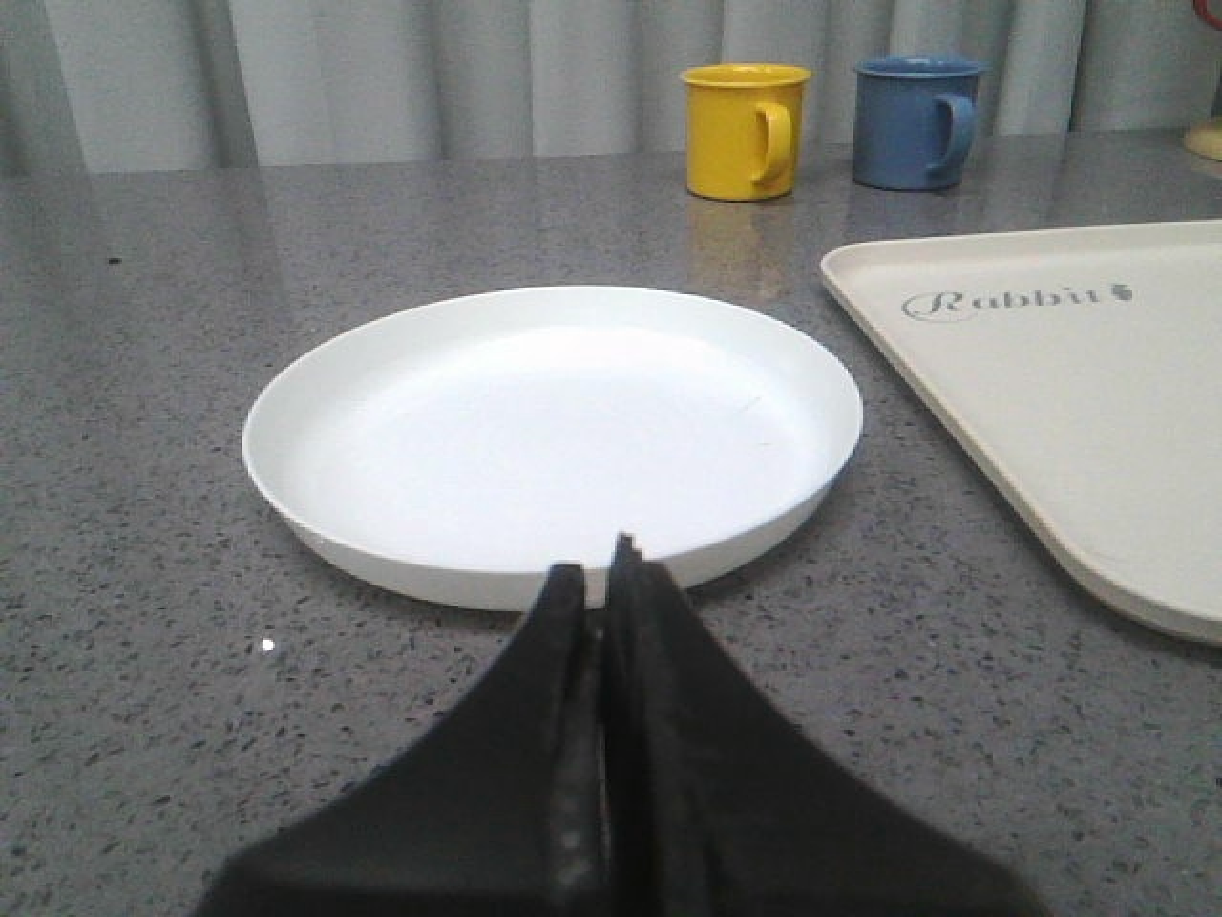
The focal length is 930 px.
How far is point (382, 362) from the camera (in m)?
0.343
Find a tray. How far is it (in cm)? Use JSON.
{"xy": [1062, 348], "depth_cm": 34.6}
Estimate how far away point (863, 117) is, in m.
0.573
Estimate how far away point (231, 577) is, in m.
0.243
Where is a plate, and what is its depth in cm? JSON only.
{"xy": [468, 444], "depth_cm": 30.4}
